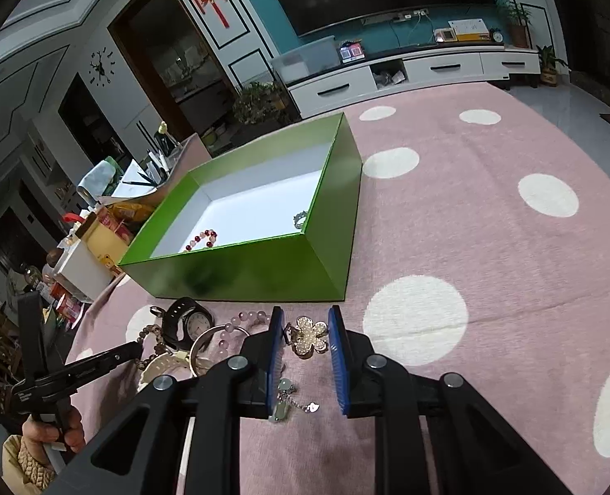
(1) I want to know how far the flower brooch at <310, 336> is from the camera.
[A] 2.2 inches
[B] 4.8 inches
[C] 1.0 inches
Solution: B
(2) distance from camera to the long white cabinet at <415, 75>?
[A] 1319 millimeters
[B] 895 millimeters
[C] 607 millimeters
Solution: A
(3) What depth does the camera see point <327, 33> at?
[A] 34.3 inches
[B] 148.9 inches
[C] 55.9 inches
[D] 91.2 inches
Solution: C
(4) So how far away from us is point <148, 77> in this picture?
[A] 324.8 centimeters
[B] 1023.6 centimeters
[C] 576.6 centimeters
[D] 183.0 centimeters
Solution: D
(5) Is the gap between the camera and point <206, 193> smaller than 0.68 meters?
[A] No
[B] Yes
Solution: B
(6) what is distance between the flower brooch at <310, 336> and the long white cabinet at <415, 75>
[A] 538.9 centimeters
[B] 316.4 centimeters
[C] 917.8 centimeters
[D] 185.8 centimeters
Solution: D
